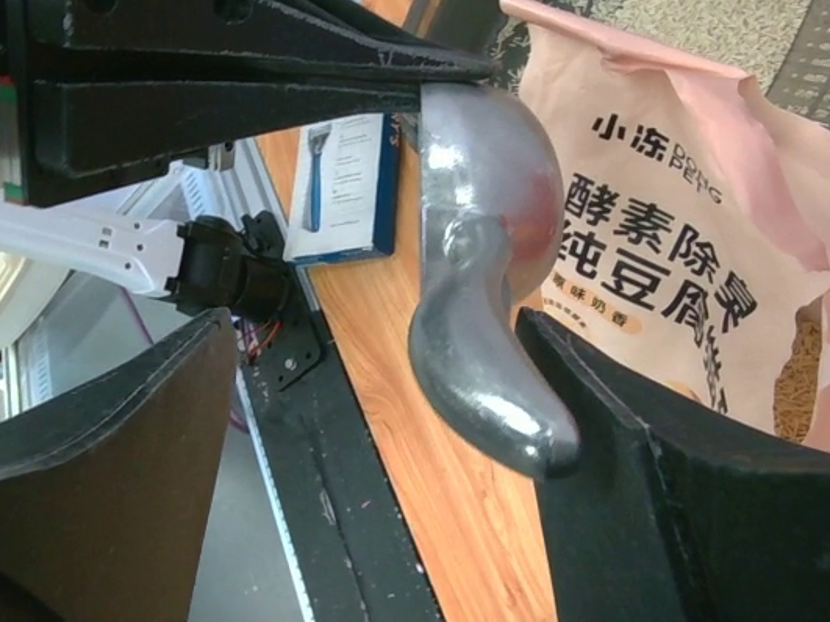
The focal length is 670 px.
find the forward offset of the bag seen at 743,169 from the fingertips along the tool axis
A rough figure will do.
Approximately 7 cm.
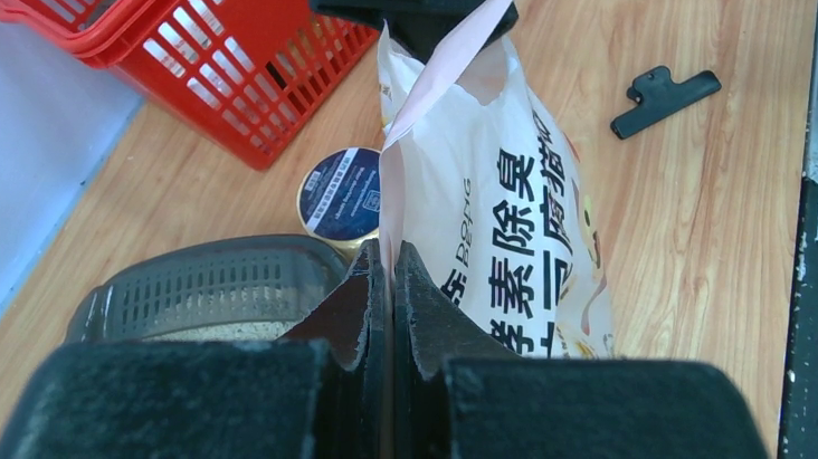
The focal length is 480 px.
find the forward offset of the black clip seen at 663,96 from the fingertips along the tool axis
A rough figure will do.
Approximately 26 cm.
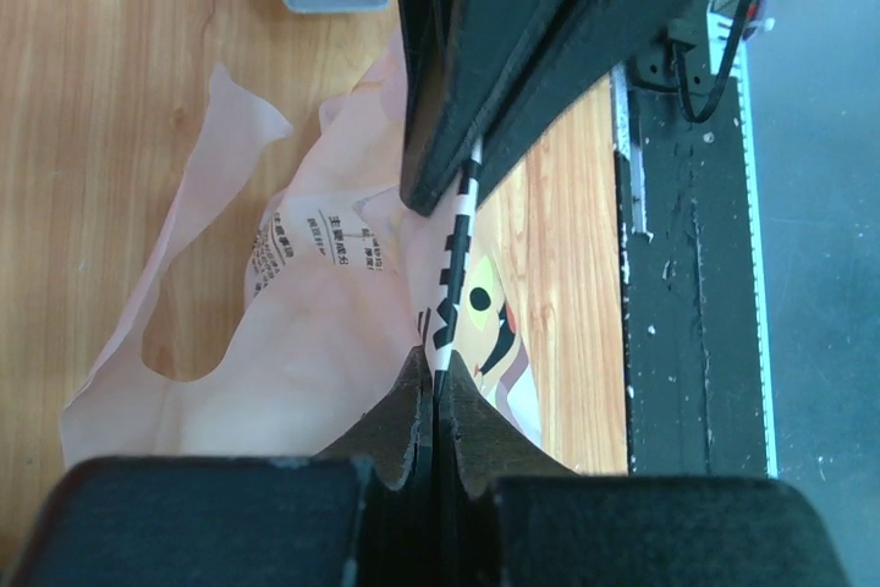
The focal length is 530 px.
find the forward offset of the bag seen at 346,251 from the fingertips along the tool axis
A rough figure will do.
Approximately 6 cm.
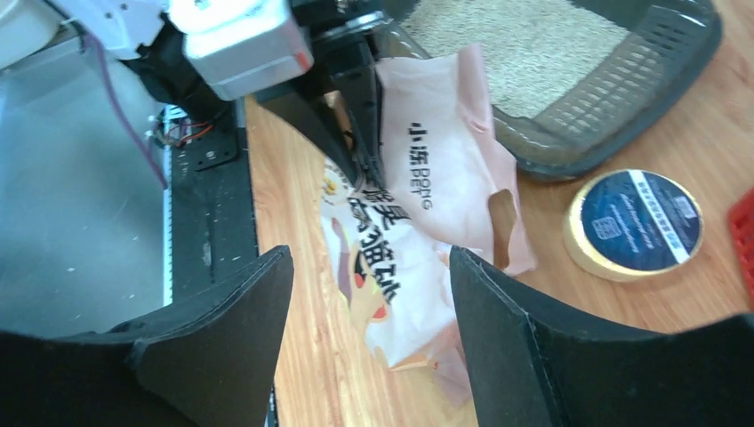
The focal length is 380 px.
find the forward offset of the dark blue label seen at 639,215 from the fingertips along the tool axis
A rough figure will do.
Approximately 13 cm.
